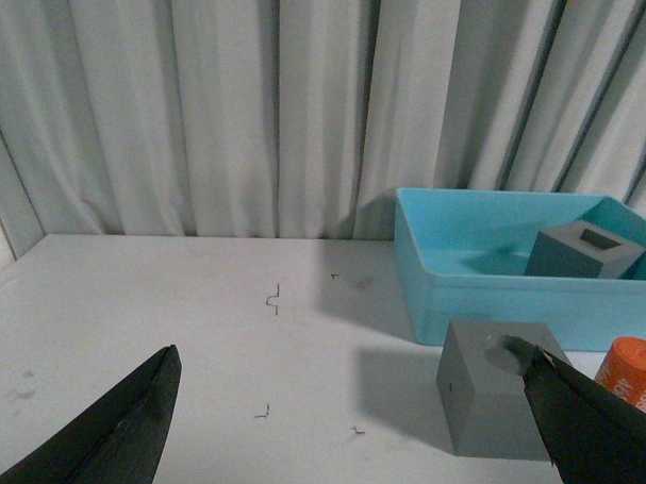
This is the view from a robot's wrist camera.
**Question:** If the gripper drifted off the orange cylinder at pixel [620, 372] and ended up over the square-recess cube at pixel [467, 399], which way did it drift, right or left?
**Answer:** left

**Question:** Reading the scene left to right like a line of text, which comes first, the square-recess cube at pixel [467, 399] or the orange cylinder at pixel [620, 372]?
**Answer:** the square-recess cube

